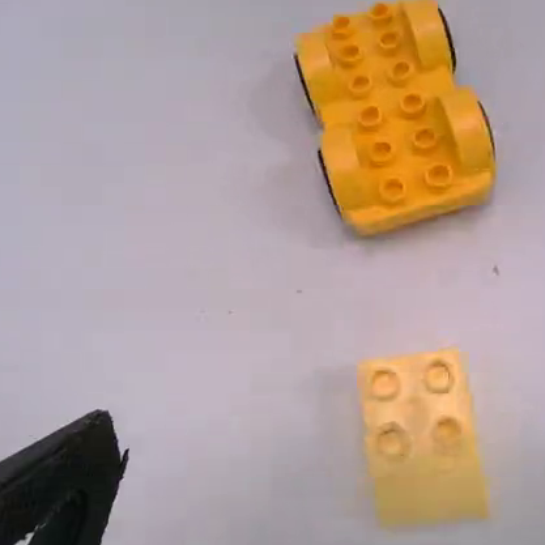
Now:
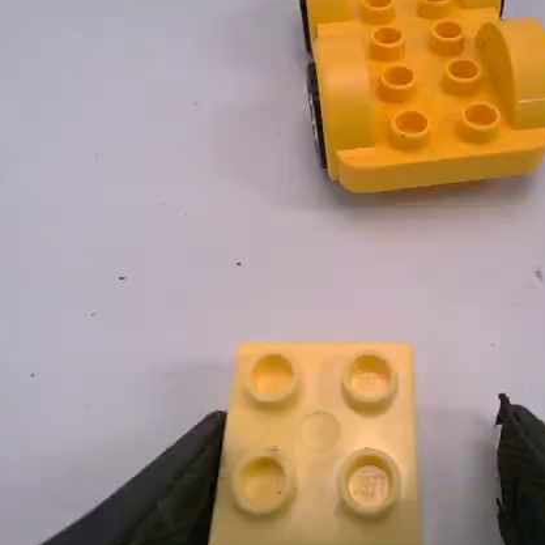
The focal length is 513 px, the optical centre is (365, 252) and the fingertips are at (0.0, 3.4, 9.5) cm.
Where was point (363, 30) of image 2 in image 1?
[352, 113]
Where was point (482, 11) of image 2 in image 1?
[437, 71]
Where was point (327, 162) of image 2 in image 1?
[340, 213]
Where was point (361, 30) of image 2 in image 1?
[350, 114]
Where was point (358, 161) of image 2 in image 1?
[362, 218]
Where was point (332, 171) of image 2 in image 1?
[345, 220]
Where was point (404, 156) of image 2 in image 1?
[391, 210]
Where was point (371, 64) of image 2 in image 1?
[361, 142]
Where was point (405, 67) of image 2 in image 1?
[384, 141]
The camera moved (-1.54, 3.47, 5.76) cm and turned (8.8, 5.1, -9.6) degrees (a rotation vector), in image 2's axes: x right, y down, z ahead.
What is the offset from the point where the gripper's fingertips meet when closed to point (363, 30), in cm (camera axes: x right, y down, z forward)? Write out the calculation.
Match in image 1: (352, 113)
Lens distortion: small
Corrected for the turn = (352, 113) rotated by (-8.8, -5.1, 9.6) degrees = (324, 190)
Shift in y = 190 - 30 = 160 px
Pixels from centre = 190 - 252 = -62 px
Depth = (focal length · move down - pixels from centre · move ahead) / shift = (513 · 3.47 - (-62) · 5.76) / 160 = (1780.11 - (-357.12)) / 160 = 2137.23 / 160 = 13.4 cm
Right of the camera = (x - centre x) · depth / focal length = (363 - 365) · 13.4 / 513 = -0.1 cm
Down from the camera = (y - centre y) · depth / focal length = (30 - 252) · 13.4 / 513 = -5.8 cm
From the fingertips = (right, down, depth) - fingertips = (-0.1, -5.8, 13.4) - (0.0, 3.4, 9.5) = (-0.1, -9.2, 3.9) cm
Would the fingertips close on that exact spot? no
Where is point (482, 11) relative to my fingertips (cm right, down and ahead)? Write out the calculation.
Match in image 1: (437, 71)
Lens distortion: small
Corrected for the turn = (437, 71) rotated by (-8.8, -5.1, 9.6) degrees = (410, 167)
Shift in y = 167 - 11 = 156 px
Pixels from centre = 167 - 252 = -85 px
Depth = (focal length · move down - pixels from centre · move ahead) / shift = (513 · 3.47 - (-85) · 5.76) / 156 = (1780.11 - (-489.6)) / 156 = 2269.71 / 156 = 14.5 cm
Right of the camera = (x - centre x) · depth / focal length = (482 - 365) · 14.5 / 513 = 3.3 cm
Down from the camera = (y - centre y) · depth / focal length = (11 - 252) · 14.5 / 513 = -6.8 cm
From the fingertips = (right, down, depth) - fingertips = (3.3, -6.8, 14.5) - (0.0, 3.4, 9.5) = (3.3, -10.2, 5.0) cm
Would the fingertips close on that exact spot? no
